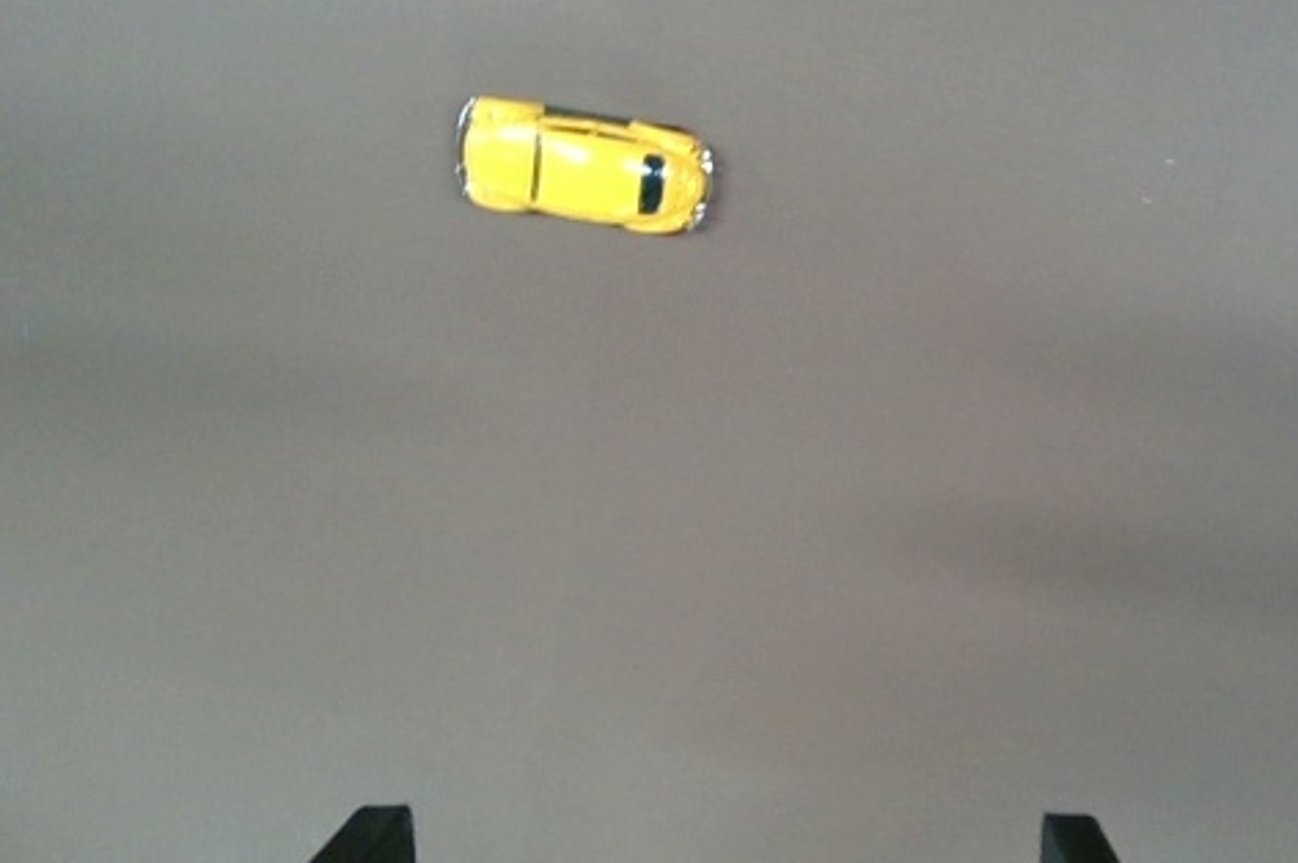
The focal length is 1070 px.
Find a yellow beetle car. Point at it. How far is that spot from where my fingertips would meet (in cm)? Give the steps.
Where the fingertips would meet: pixel (737, 836), depth ≈ 16.4 cm
Yellow beetle car: pixel (595, 169), depth ≈ 44.9 cm
Ahead = object depth − fingertip depth = 44.9 − 16.4 = 28.5 cm
Right of the fingertips ≈ -7.9 cm
Down from the fingertips ≈ -17.8 cm
Total distance = √(ahead² + right² + down²) = √(28.5² + (-7.9)² + (-17.8)²) = 34.5 cm
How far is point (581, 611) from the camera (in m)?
0.561
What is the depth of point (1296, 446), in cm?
51.6
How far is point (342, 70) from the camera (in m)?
0.470
